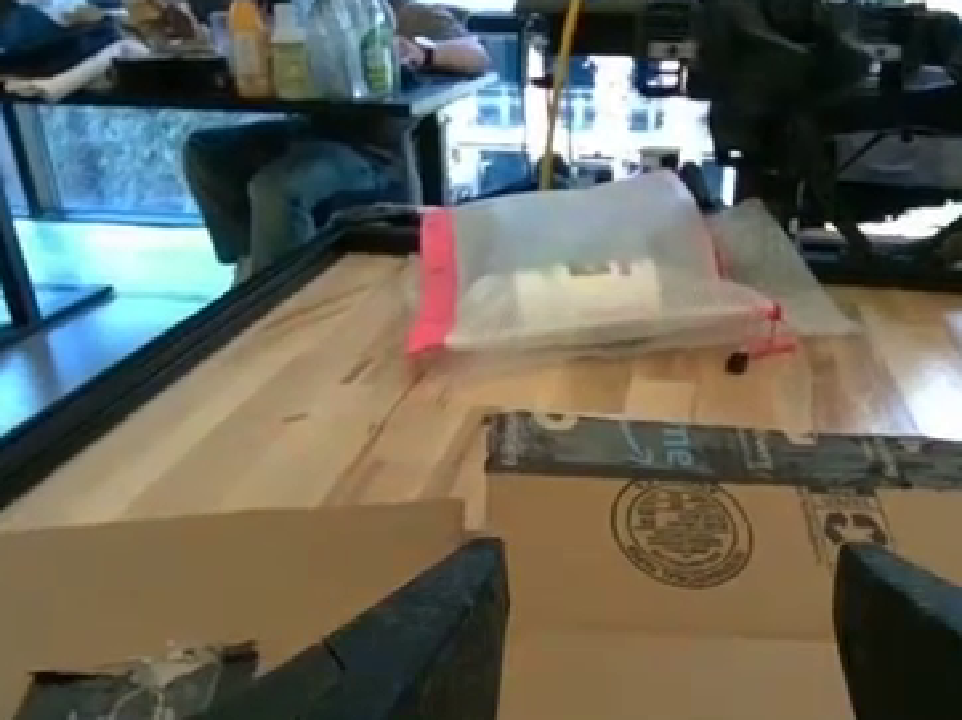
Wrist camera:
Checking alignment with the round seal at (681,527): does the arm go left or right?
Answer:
right
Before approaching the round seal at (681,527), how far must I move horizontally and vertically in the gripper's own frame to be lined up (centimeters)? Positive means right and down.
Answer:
(3, 8)
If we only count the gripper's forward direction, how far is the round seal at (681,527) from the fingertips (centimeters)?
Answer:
19
